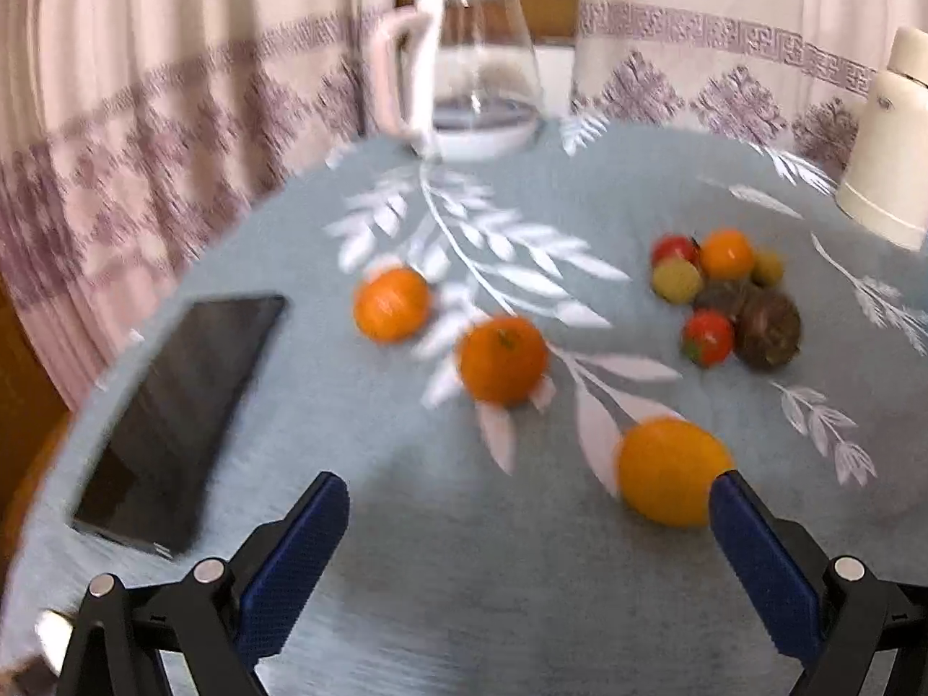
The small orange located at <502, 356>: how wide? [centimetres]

Approximately 3.6 centimetres

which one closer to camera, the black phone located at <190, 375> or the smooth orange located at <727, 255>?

The black phone

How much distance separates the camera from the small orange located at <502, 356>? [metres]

Approximately 0.174 metres

